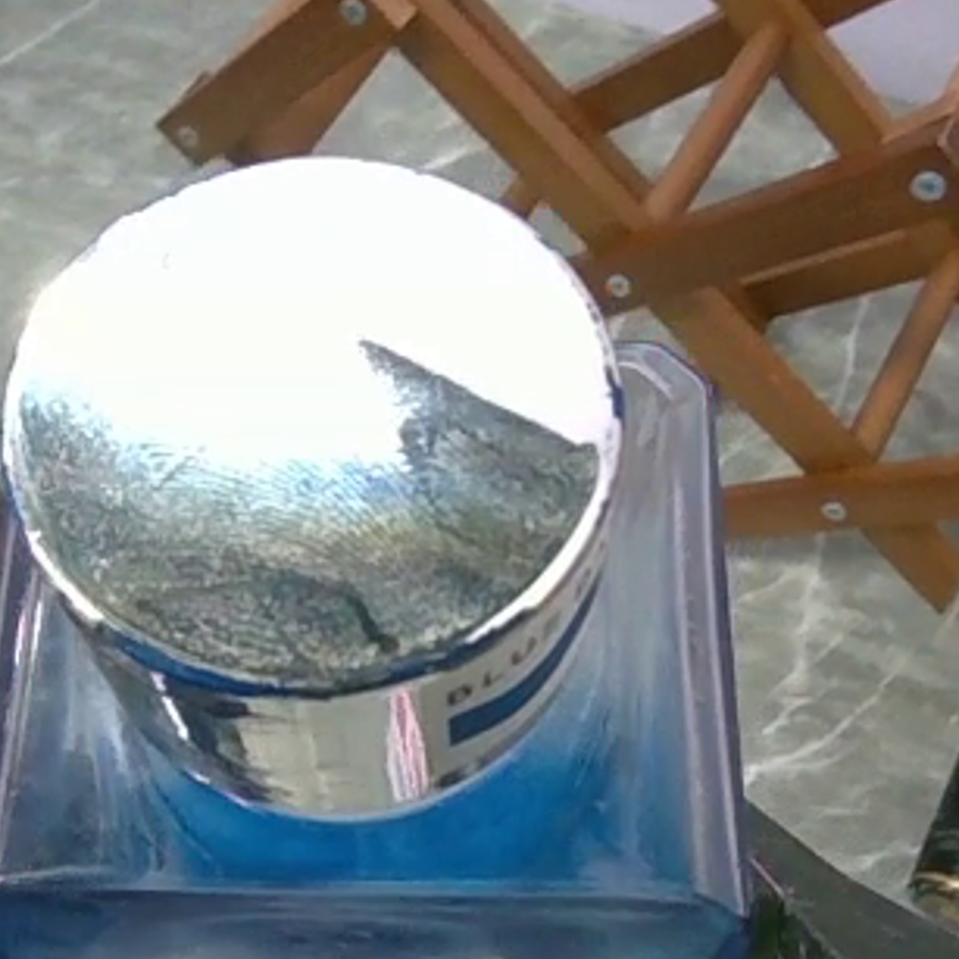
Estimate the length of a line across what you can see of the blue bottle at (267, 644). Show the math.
Real span ≈ 5.7 cm
Edges: (1, 615), (728, 696)
Apparent span = √((728 − 1)² + (696 − 615)²) = 731 px
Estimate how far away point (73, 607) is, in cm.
7.4
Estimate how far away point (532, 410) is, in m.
0.08
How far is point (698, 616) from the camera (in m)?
0.11
